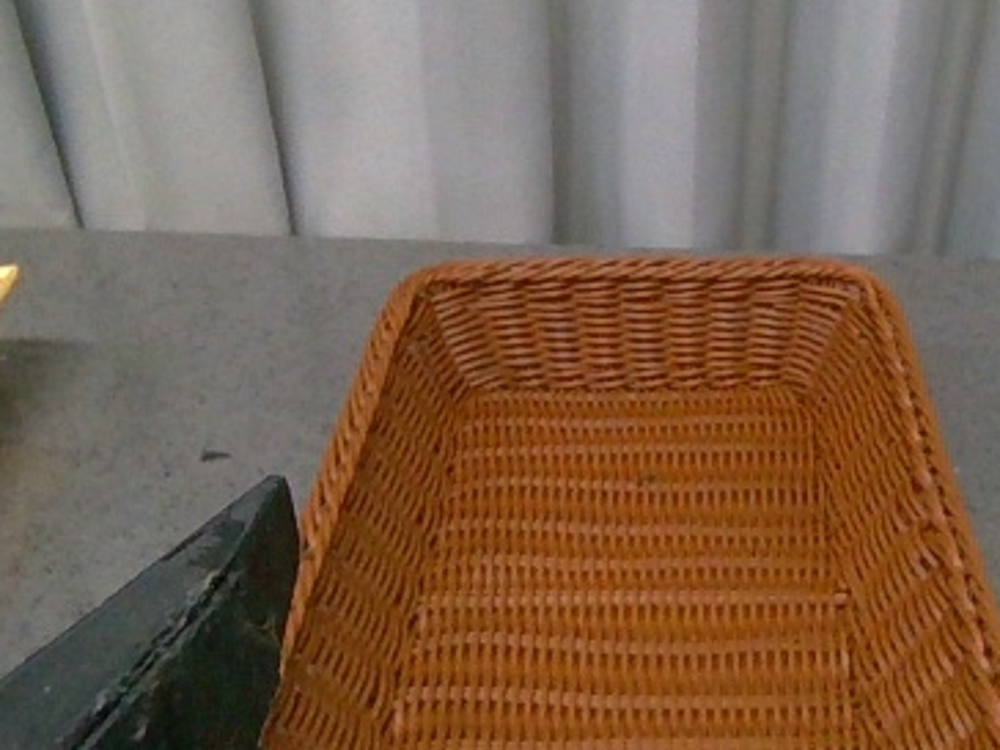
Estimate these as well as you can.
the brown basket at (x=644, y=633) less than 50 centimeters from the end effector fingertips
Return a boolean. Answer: True
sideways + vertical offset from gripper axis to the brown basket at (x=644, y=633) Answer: Left by 0.6 centimeters, then down by 26.8 centimeters
